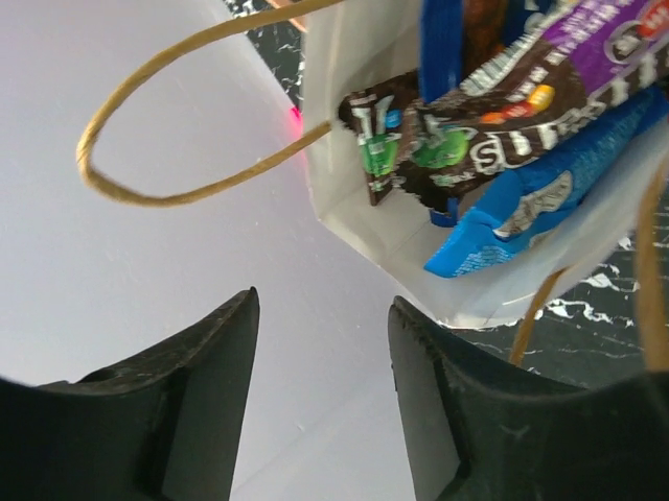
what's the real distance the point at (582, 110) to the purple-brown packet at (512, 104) 2.2 cm.
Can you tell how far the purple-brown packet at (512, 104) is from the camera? 13.1 cm.
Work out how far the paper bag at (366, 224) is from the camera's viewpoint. 20.2 cm.
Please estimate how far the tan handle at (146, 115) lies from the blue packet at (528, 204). 47.3 cm.
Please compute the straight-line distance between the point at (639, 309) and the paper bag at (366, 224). 27.9 cm.
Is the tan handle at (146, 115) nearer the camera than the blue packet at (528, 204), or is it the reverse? The blue packet.
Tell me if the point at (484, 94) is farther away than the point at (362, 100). No.
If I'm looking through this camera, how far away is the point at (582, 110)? 12.9 cm.
